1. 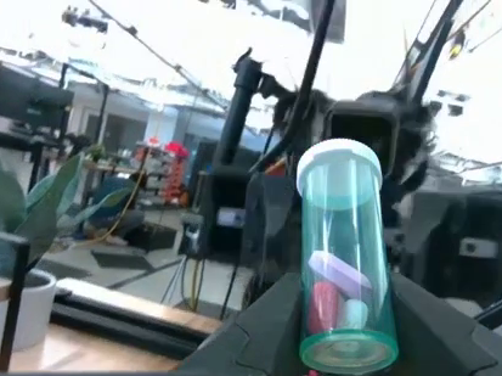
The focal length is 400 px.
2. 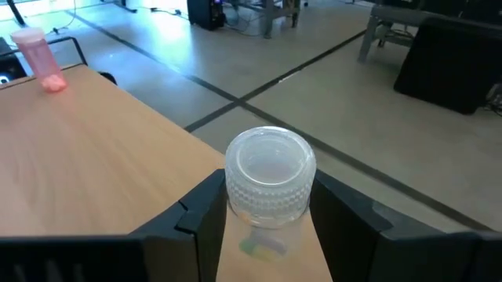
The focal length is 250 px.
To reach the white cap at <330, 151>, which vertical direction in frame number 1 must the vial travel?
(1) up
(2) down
1
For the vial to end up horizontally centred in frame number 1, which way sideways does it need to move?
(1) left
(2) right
1
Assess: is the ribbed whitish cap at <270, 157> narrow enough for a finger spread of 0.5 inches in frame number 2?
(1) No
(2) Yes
1
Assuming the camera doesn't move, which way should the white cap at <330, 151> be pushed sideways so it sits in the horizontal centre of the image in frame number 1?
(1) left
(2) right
1
